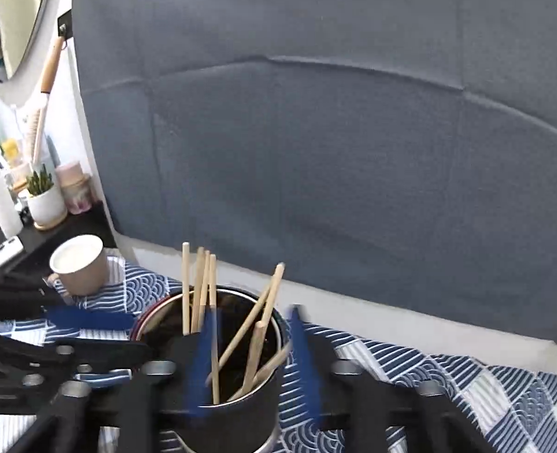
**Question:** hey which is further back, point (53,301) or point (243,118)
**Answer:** point (243,118)

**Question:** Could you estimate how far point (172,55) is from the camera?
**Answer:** roughly 30.8 centimeters

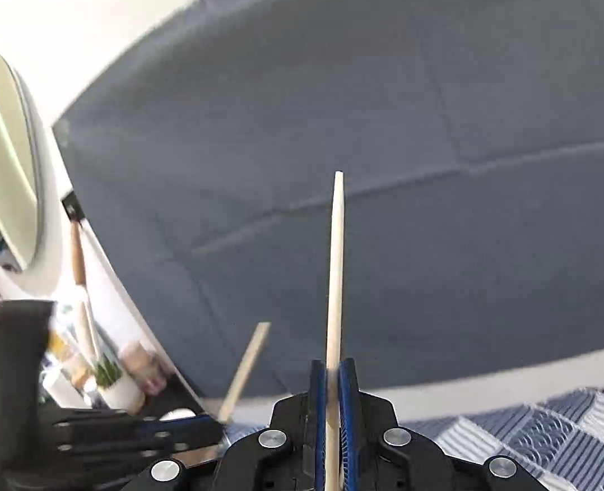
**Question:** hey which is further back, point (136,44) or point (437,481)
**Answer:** point (136,44)

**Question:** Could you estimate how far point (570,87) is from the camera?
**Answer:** roughly 25.1 centimeters

